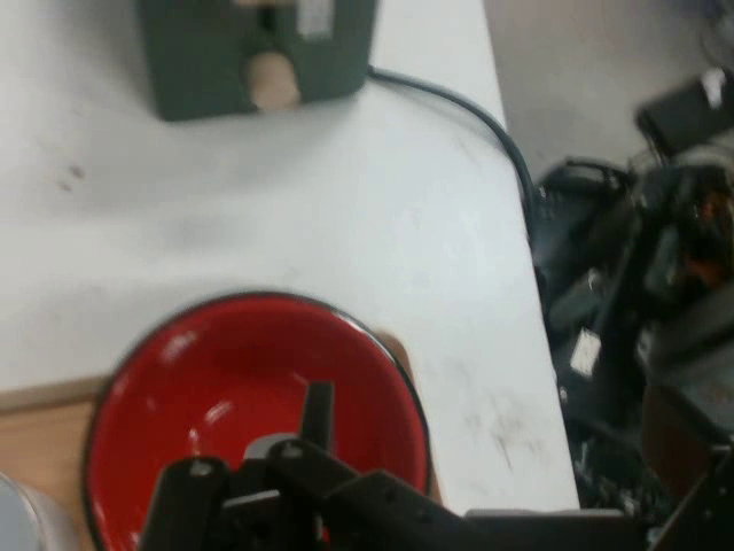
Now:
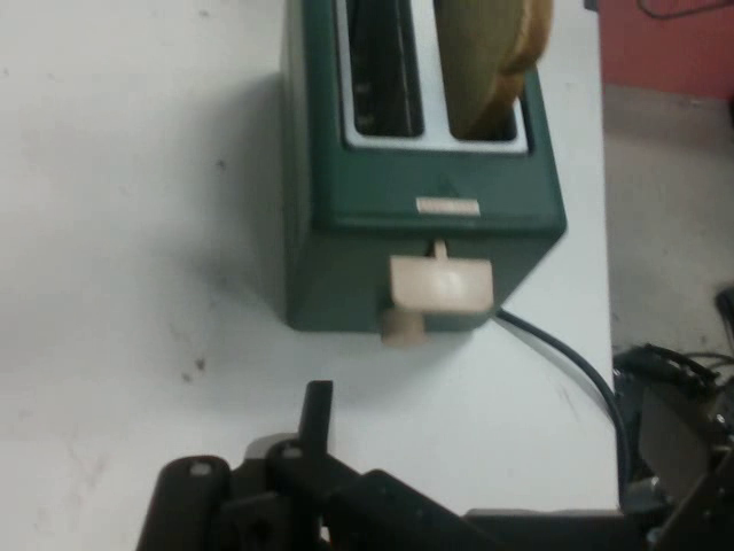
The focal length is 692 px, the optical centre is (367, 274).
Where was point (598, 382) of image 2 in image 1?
[493, 126]
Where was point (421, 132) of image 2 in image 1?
out of view
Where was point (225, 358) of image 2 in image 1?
[101, 162]
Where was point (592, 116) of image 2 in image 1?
out of view
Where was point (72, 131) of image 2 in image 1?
out of view
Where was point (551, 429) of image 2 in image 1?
[451, 178]
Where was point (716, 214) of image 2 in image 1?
[622, 37]
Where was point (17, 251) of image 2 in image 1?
out of view
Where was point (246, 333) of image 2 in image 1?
[119, 135]
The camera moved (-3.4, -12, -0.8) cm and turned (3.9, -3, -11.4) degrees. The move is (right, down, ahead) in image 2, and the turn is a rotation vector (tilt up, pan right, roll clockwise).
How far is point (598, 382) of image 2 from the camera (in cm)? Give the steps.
Same point in image 1: (493, 126)
Lens distortion: small
Corrected for the turn = (493, 126) rotated by (-3.9, 3, 11.4) degrees = (551, 204)
Shift in y = 204 - 382 = -178 px
Pixels from centre = 204 - 274 = -70 px
Depth = (focal length · move down - pixels from centre · move ahead) / shift = (692 · (-12) - (-70) · (-0.8)) / (-178) = (-8304 - 56) / (-178) = -8360 / (-178) = 47.0 cm
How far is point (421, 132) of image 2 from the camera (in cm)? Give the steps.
Same point in image 1: out of view, so can't triangulate
Estimated depth ≈ 34.4 cm
